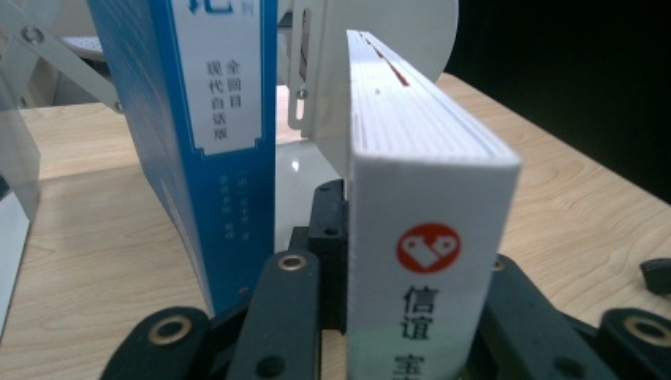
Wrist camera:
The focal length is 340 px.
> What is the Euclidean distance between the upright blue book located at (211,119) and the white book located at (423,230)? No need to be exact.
Best guess: 3 inches.
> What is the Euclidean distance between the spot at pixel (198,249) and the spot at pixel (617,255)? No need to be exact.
Best guess: 12 inches.
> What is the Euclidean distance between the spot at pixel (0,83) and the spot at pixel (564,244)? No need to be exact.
Best guess: 16 inches.
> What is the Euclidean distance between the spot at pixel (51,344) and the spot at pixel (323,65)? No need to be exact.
Best guess: 10 inches.
